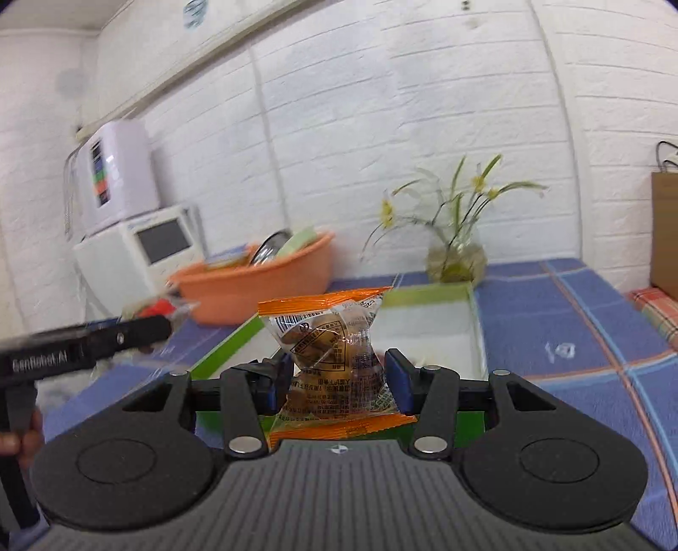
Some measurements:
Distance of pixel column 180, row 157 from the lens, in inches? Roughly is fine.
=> 31 inches
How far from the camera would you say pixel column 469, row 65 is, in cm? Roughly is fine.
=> 50 centimeters
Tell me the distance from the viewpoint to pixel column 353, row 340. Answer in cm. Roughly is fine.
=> 13 centimeters
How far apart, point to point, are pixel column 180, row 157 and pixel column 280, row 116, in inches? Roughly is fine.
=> 14 inches
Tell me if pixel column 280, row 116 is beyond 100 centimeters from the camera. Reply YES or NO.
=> NO
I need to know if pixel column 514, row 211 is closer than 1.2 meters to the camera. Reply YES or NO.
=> YES
